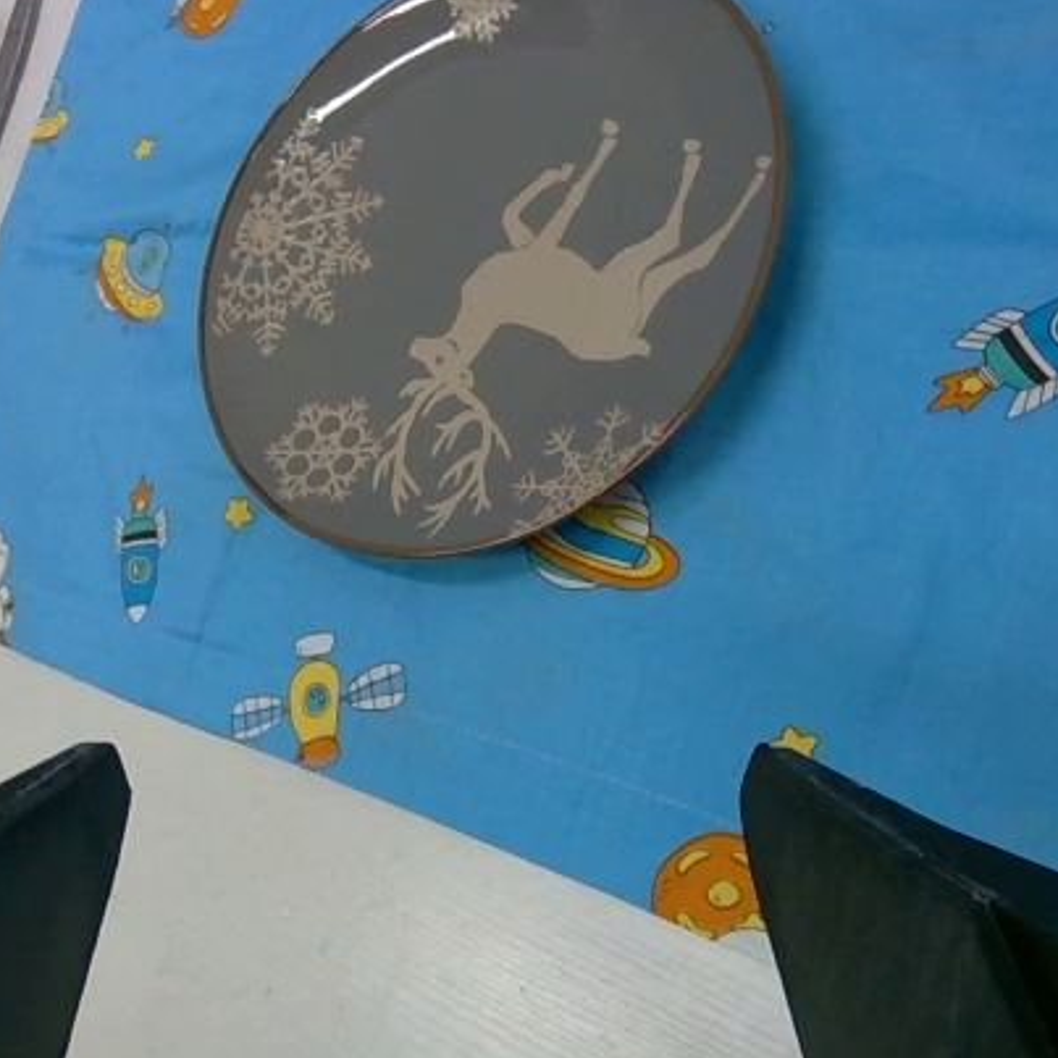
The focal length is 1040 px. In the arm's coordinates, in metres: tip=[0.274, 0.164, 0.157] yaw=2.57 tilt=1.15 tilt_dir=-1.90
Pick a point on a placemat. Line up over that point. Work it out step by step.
Placemat: at (962, 515)
Where the gripper would land: (707, 810)
Gap right in the image ≈ 0.070 m
Gap up in the image ≈ 0.072 m
Image right, in the arm's axes = (cos(yaw), sin(yaw)) = (cos(2.57), sin(2.57)) = (-0.841, 0.541)
Image up, in the arm's axes = (-sin(yaw), cos(yaw)) = (-0.541, -0.841)
Move = gap right · image right + gap up · image up = 0.070 · (-0.841, 0.541) + 0.072 · (-0.541, -0.841) = (-0.098, -0.023) m
New position = tip + move = (0.274, 0.164) + (-0.098, -0.023) = (0.176, 0.141) m
Distance to move = √((-0.098)² + (-0.023)²) = 0.101 m
Lined up to begin with (within 0.02 m)? 0.101 ≥ 0.02, so no
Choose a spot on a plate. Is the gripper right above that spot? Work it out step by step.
Plate: at (502, 258)
Where the gripper would land: (707, 810)
Gap right in the image ≈ -0.054 m
Gap up in the image ≈ 0.180 m
Image right, in the arm's axes = (cos(yaw), sin(yaw)) = (cos(2.57), sin(2.57)) = (-0.841, 0.541)
Image up, in the arm's axes = (-sin(yaw), cos(yaw)) = (-0.541, -0.841)
Move = gap right · image right + gap up · image up = -0.054 · (-0.841, 0.541) + 0.180 · (-0.541, -0.841) = (-0.052, -0.181) m
New position = tip + move = (0.274, 0.164) + (-0.052, -0.181) = (0.222, -0.017) m
Distance to move = √((-0.052)² + (-0.181)²) = 0.188 m
Lined up (within 0.02 m)? 0.188 ≥ 0.02, so no
